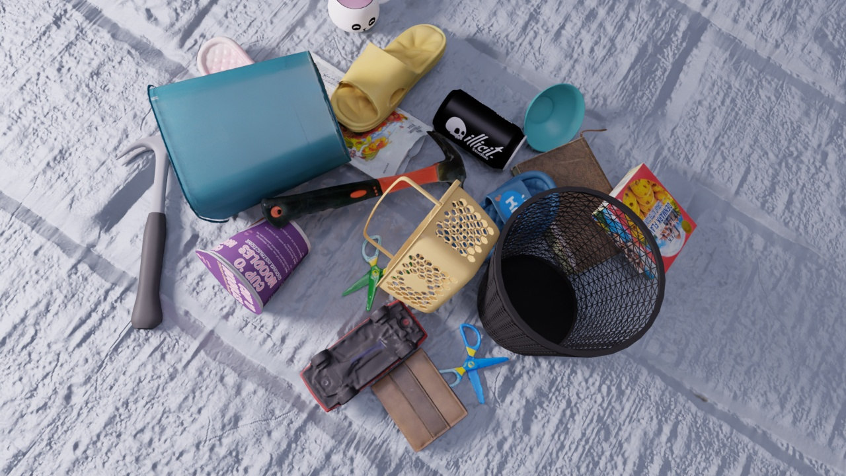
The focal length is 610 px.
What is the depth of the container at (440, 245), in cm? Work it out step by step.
Edge pixels: (470, 196), (379, 287)
Real size parallel to the image plane ≈ 18.7 cm
Size in the image = √((470 - 379)² + (287 - 196)²) = 129 px
Distance = focal length × real size / size in the image = 610 × 18.7 / 129 = 88.4 cm
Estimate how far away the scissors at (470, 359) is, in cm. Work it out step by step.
Edge pixels: (480, 333), (450, 387)
Real size parallel to the image plane ≈ 9.5 cm
Size in the image = √((480 - 450)² + (387 - 333)²) = 62 px
Distance = focal length × real size / size in the image = 610 × 9.5 / 62 = 93.5 cm
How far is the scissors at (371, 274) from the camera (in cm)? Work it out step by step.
Edge pixels: (376, 235), (368, 311)
Real size parallel to the image plane ≈ 12.1 cm
Size in the image = √((376 - 368)² + (311 - 235)²) = 76 px
Distance = focal length × real size / size in the image = 610 × 12.1 / 76 = 97.1 cm
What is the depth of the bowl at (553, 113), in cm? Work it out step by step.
Edge pixels: (553, 85), (553, 148)
Real size parallel to the image plane ≈ 11.0 cm
Size in the image = 148 - 85 = 63 px
Distance = focal length × real size / size in the image = 610 × 11.0 / 63 = 106.5 cm
